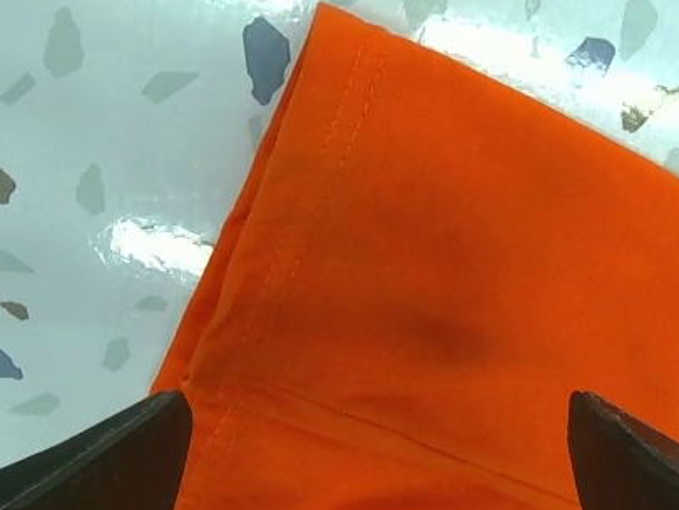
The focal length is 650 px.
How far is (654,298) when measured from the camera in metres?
0.190

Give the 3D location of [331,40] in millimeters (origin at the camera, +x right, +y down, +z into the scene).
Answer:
(-2, -56, 177)

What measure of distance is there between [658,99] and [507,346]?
8.4 centimetres

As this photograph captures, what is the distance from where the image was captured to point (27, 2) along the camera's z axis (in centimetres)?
18.1

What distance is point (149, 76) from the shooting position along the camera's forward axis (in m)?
0.184

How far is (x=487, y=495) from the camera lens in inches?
8.07

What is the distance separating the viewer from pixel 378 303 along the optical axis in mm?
191

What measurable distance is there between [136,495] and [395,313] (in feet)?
0.305

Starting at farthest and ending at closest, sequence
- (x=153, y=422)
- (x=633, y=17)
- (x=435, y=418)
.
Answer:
1. (x=435, y=418)
2. (x=633, y=17)
3. (x=153, y=422)

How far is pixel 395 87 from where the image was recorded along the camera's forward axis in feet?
0.589

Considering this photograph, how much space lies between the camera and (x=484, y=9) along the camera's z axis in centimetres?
17.7

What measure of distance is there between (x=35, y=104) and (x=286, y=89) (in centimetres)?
6.7

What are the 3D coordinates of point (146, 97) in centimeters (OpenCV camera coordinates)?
(-5.2, -4.2, 18.6)

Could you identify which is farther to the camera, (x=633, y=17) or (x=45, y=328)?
(x=45, y=328)

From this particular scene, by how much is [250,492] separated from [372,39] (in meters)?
0.142

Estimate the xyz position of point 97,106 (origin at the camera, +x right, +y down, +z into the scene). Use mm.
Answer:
(-65, -40, 187)

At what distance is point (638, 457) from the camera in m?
0.098

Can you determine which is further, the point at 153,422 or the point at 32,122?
the point at 32,122

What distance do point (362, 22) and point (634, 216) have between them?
95 mm

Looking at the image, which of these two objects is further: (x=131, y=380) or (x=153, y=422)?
(x=131, y=380)

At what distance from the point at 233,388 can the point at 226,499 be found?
3.9 centimetres

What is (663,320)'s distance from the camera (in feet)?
0.629

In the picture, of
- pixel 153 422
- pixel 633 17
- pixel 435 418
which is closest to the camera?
pixel 153 422
